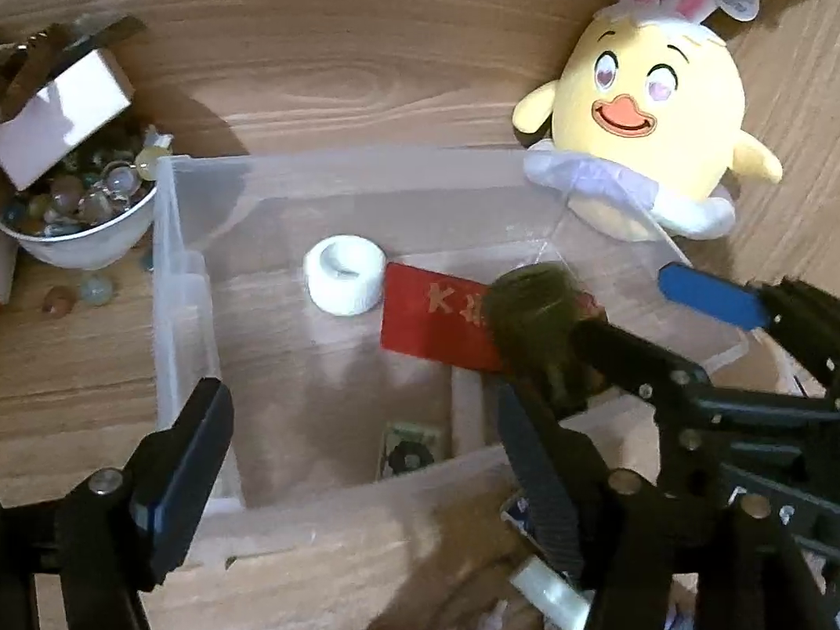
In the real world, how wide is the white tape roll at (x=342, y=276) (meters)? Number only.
0.041
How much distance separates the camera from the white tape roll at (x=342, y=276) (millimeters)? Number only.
240
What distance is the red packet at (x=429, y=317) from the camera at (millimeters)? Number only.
233
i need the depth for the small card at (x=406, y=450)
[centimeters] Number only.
18.9
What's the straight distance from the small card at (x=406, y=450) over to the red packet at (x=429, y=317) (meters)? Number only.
0.069
